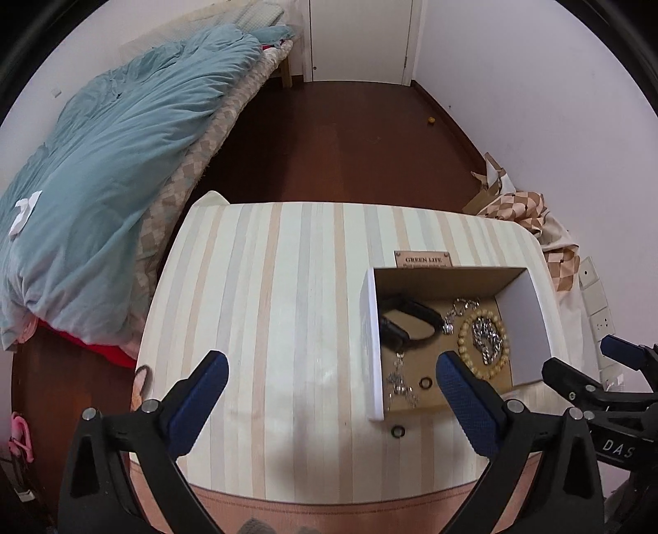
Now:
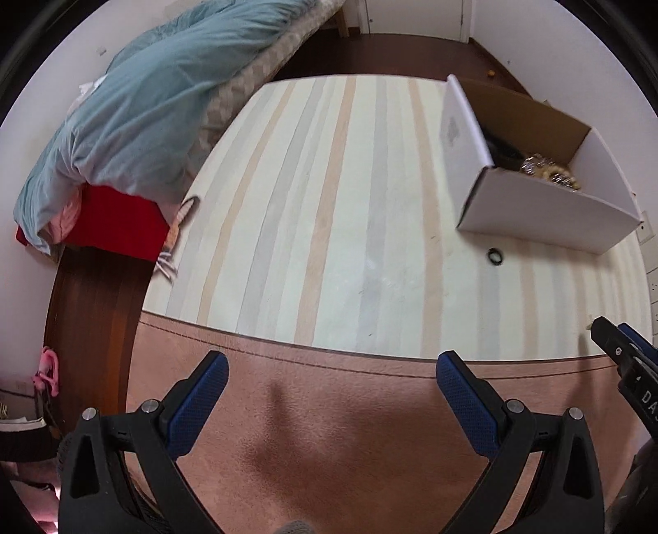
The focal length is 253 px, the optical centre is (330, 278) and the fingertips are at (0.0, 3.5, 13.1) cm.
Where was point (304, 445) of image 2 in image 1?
out of view
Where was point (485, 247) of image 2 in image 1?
[390, 425]
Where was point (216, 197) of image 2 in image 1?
[166, 368]
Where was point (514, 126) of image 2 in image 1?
[434, 285]
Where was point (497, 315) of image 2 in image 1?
[397, 473]
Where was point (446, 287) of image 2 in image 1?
[355, 462]
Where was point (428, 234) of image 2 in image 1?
[342, 423]
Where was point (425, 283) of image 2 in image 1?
[339, 462]
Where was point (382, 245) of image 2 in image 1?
[306, 433]
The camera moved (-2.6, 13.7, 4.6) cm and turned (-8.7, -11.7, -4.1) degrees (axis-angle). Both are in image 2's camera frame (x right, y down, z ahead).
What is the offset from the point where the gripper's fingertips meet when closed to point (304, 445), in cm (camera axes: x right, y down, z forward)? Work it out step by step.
Same point in image 1: out of view, so can't triangulate
Depth ≈ 13.8 cm
Right of the camera ≈ -1.7 cm
Down from the camera ≈ 10.8 cm
Offset = (right, down, depth) - fingertips = (-1.7, 10.8, 13.8) - (0.0, 3.5, 13.1) = (-1.7, 7.3, 0.7) cm
Would closing now pinch that exact spot? no
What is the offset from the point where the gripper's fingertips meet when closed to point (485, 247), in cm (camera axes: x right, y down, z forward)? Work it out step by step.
Same point in image 1: (390, 425)
Lens distortion: too large to triangulate
Depth ≈ 16.3 cm
Right of the camera ≈ 11.6 cm
Down from the camera ≈ -2.4 cm
Offset = (right, down, depth) - fingertips = (11.6, -2.4, 16.3) - (0.0, 3.5, 13.1) = (11.6, -5.9, 3.2) cm
Would closing now pinch that exact spot? no
